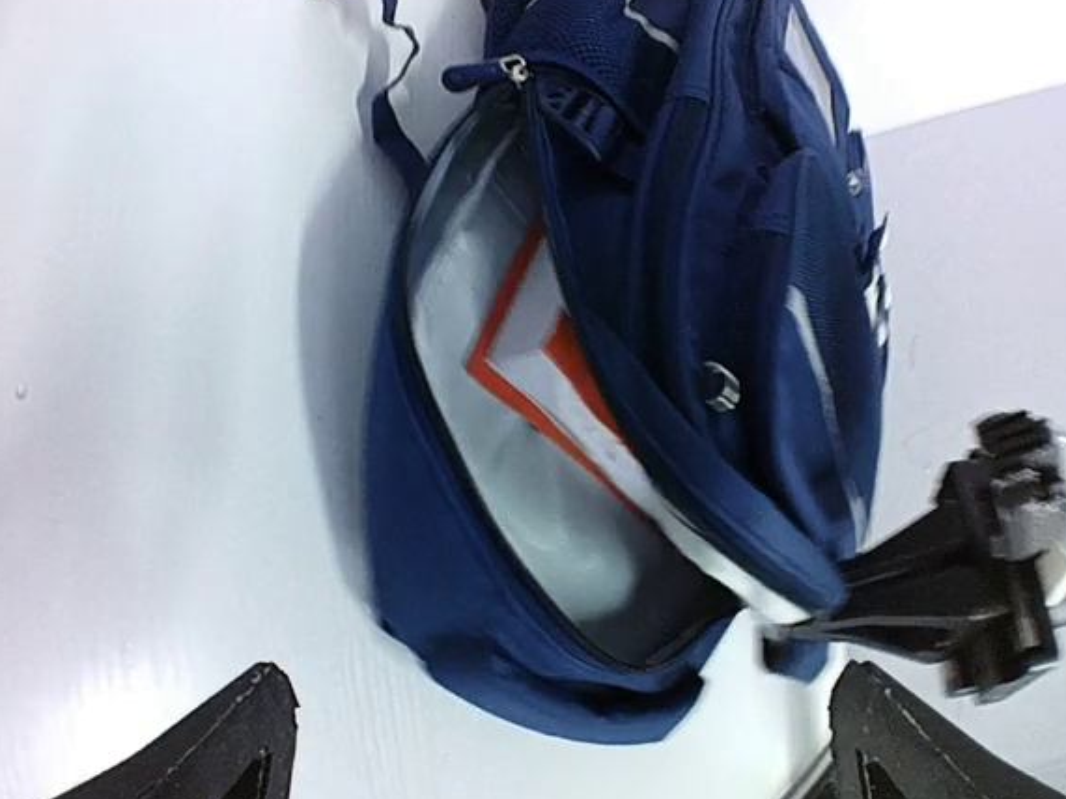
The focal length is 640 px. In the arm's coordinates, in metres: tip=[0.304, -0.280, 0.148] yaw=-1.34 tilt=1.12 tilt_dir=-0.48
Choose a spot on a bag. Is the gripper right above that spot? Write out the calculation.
Bag: pixel (650, 210)
Going straight down, the gripper lands at: (214, 619)
Error right in the picture ≈ 0.084 m
Error up in the picture ≈ 0.145 m
Picture right, in the arm's axes = (cos(yaw), sin(yaw)) = (cos(-1.34), sin(-1.34)) = (0.229, -0.973)
Picture up, in the arm's axes = (-sin(yaw), cos(yaw)) = (0.973, 0.229)
Move = error right × picture right + error up × picture up = 0.084 × (0.229, -0.973) + 0.145 × (0.973, 0.229) = (0.160, -0.049) m
Target = tip + move = (0.304, -0.280) + (0.160, -0.049) = (0.464, -0.329) m
Distance to move = √(0.160² + (-0.049)²) = 0.167 m
Lined up (within 0.02 m)? 0.167 ≥ 0.02, so no
